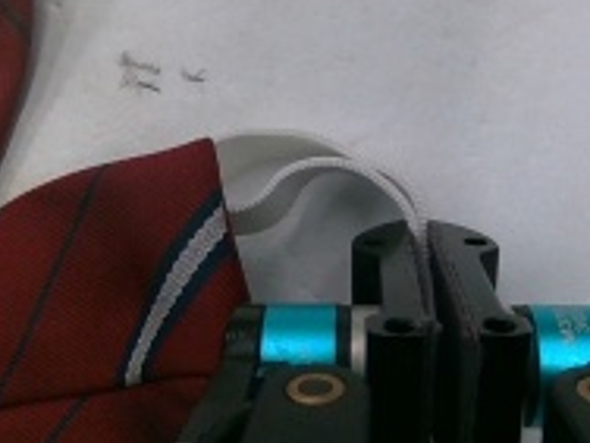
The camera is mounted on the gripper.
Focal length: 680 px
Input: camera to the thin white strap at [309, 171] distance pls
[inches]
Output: 4.4 inches
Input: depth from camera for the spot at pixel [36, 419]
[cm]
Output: 10.4 centimetres
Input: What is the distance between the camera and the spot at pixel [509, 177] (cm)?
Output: 10.8 centimetres
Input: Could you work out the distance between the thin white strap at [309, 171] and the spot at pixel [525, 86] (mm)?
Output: 38 millimetres
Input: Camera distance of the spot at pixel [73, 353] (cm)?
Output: 10.2 centimetres
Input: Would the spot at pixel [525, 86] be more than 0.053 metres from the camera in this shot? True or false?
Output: true
